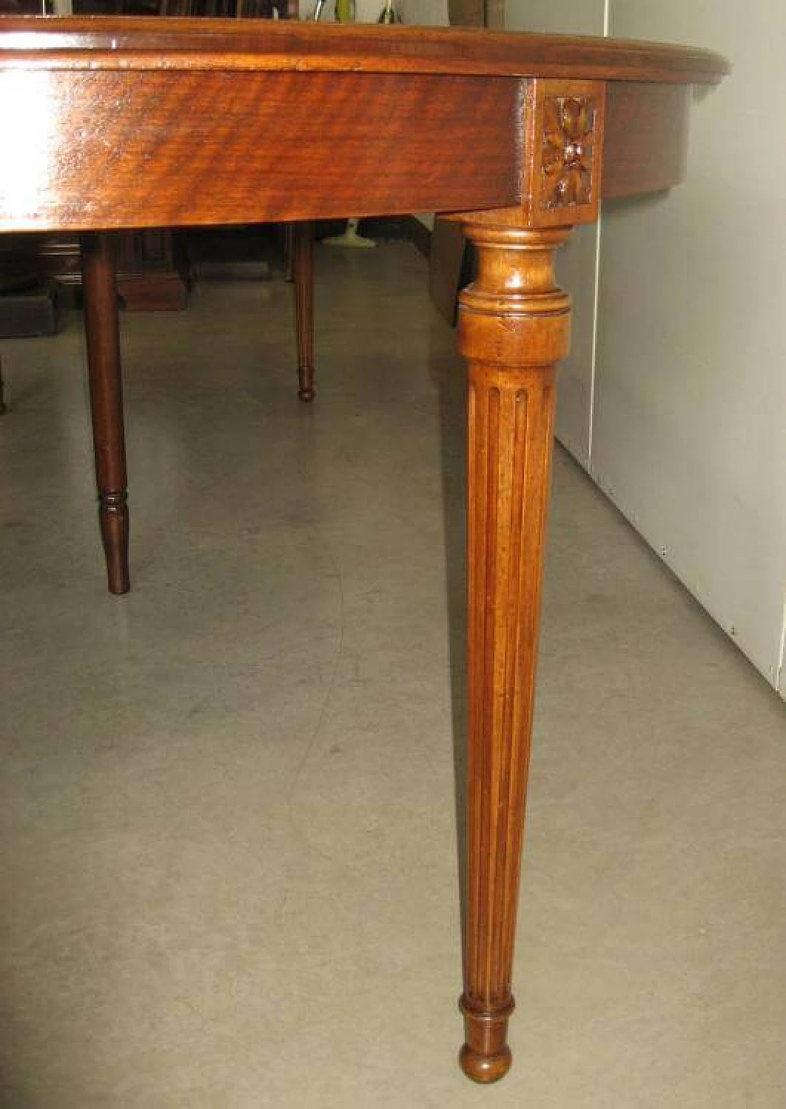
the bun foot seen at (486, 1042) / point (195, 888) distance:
1.2 feet
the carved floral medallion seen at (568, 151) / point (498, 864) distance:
1.8 feet
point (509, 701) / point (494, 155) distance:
1.3 feet
